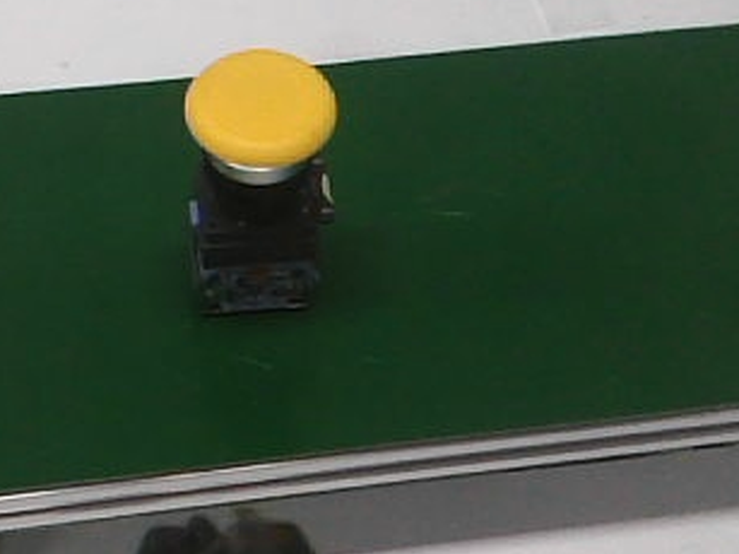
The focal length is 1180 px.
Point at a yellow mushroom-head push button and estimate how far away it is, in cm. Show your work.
Pixel: (258, 107)
Endpoints: (198, 180), (328, 180)
Size in pixels = 328 − 198 = 130 px
True size ≈ 3.3 cm
Depth = focal length × true size ÷ size in pixels = 1180 × 3.3 ÷ 130 = 30.0 cm
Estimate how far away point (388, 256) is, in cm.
36.0
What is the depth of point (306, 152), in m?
0.282
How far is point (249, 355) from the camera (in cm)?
34.0
